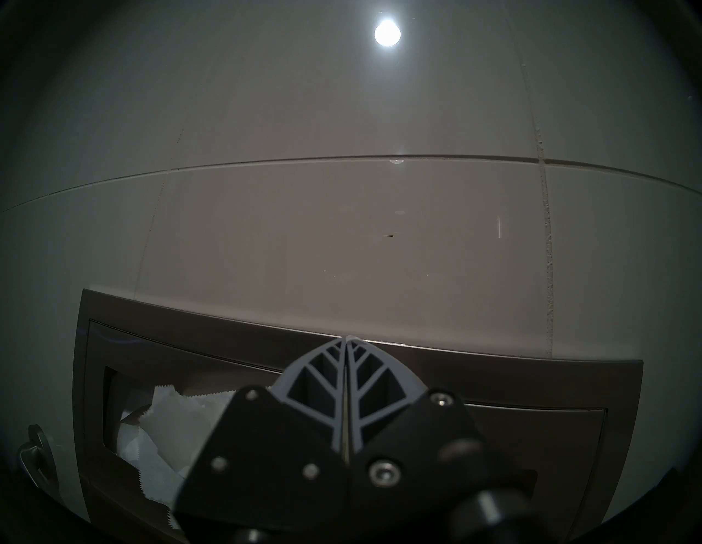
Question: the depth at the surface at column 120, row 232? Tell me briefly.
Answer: The depth of the surface at column 120, row 232 is 22.5 centimetres.

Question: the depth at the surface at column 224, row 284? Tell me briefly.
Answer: The depth of the surface at column 224, row 284 is 18.6 centimetres.

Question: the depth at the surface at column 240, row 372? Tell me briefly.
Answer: The depth of the surface at column 240, row 372 is 16.3 centimetres.

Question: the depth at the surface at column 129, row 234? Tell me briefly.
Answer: The depth of the surface at column 129, row 234 is 22.1 centimetres.

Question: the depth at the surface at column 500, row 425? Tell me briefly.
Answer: The depth of the surface at column 500, row 425 is 12.4 centimetres.

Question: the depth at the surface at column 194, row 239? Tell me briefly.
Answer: The depth of the surface at column 194, row 239 is 20.0 centimetres.

